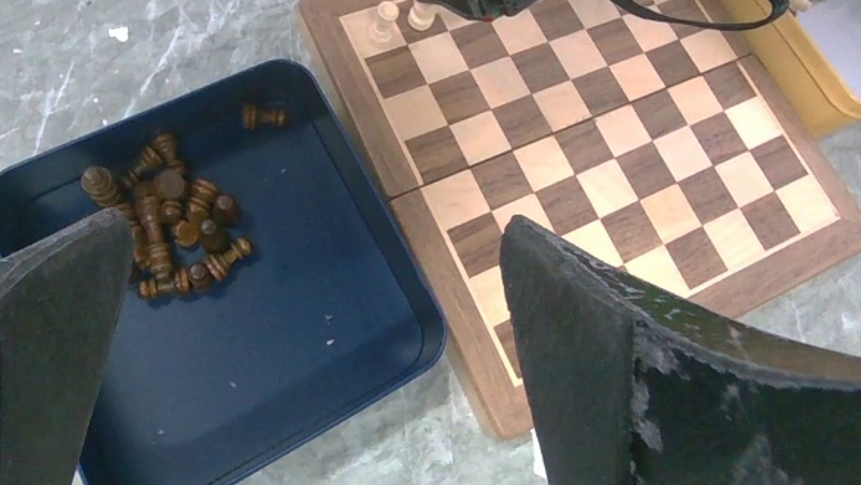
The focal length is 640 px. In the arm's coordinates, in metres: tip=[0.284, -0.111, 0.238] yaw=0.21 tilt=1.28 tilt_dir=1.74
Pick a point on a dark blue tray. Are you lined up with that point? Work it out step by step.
Dark blue tray: pixel (335, 382)
Going straight down, the gripper lands at: (274, 332)
Offset right in the image: about 0.036 m
Offset up in the image: about -0.027 m
Image right, in the arm's axes = (cos(yaw), sin(yaw)) = (cos(0.21), sin(0.21)) = (0.978, 0.208)
Image up, in the arm's axes = (-sin(yaw), cos(yaw)) = (-0.208, 0.978)
Move = offset right * image right + offset up * image up = 0.036 * (0.978, 0.208) + (-0.027) * (-0.208, 0.978) = (0.041, -0.019) m
New position = tip + move = (0.284, -0.111) + (0.041, -0.019) = (0.325, -0.130) m
Distance to move = sqrt(0.041^2 + (-0.019)^2) = 0.045 m
Lined up (within 0.02 m)? 0.045 >= 0.02, so no
